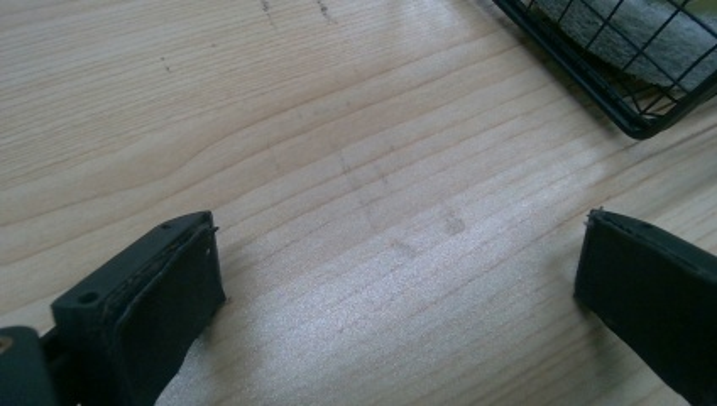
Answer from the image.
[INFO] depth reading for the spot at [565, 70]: 0.127 meters
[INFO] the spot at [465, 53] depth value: 0.139 meters
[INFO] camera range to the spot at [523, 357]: 0.092 meters
